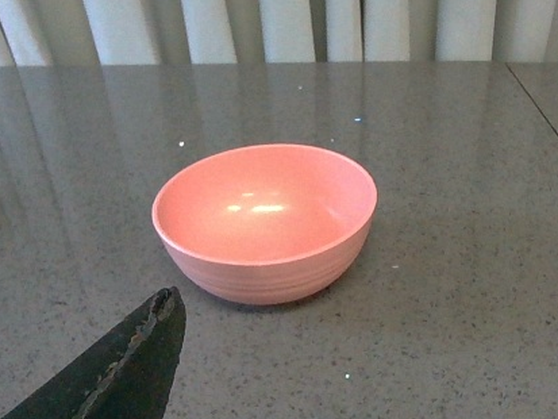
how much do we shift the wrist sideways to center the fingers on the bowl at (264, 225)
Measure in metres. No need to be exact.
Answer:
About 0.06 metres left.
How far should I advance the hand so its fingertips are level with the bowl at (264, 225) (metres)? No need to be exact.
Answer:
0.24 metres more.
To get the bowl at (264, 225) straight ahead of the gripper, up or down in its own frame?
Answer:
It's down in the gripper's frame.
